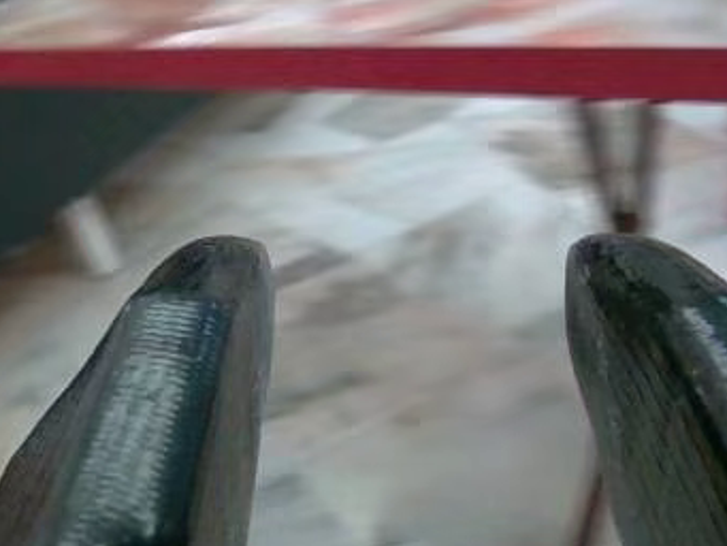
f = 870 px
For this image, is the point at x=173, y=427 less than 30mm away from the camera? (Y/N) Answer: N.
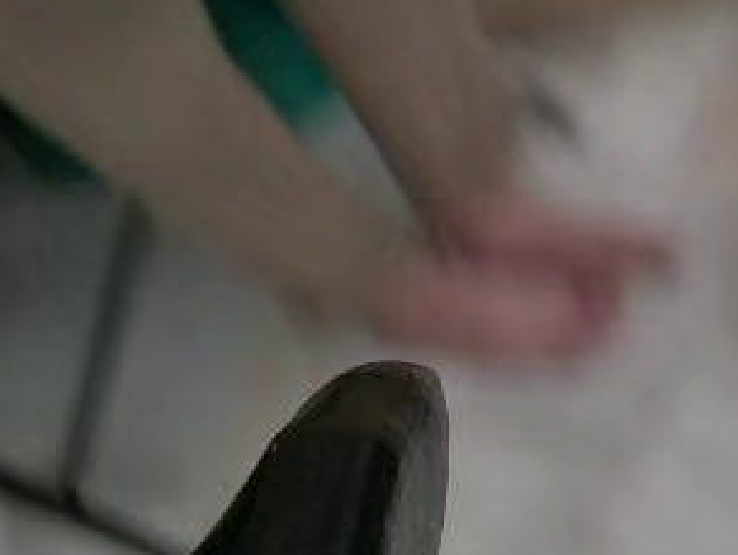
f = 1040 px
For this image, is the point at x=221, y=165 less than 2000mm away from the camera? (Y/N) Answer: Y.
